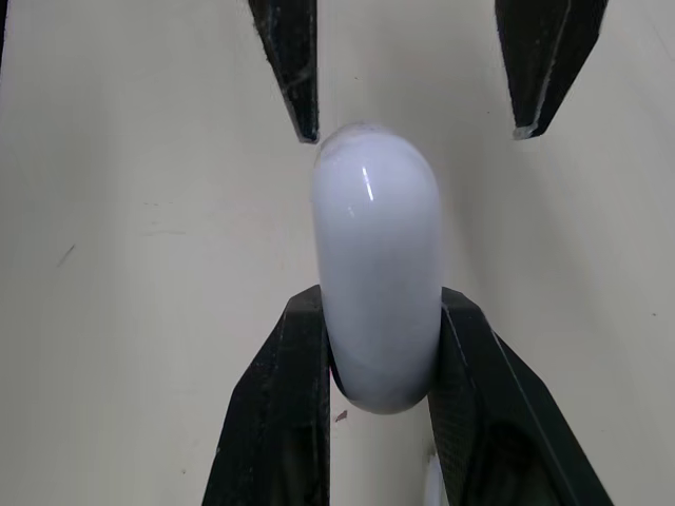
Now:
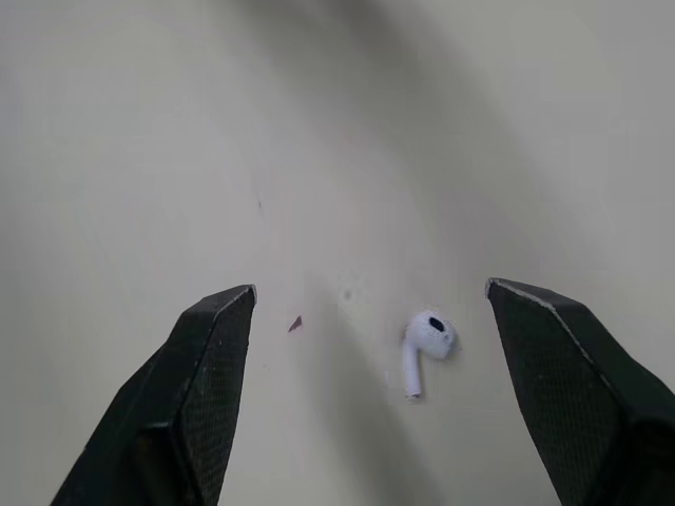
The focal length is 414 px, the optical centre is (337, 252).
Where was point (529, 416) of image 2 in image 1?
on the gripper
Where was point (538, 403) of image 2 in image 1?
on the gripper
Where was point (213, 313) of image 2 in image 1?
on the gripper
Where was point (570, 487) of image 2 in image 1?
on the gripper
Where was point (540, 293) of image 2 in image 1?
on the gripper
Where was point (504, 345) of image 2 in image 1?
on the gripper
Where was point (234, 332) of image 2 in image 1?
on the gripper
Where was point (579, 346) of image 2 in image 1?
on the gripper
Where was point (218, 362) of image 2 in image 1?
on the gripper
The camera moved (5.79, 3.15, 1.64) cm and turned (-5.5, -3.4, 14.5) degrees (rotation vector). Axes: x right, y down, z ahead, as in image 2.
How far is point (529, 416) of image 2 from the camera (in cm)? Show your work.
Same point in image 1: it moves with the camera, so can't triangulate
Depth by eye ≈ 8.1 cm
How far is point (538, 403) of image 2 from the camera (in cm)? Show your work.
Same point in image 1: it moves with the camera, so can't triangulate
Depth by eye ≈ 7.7 cm
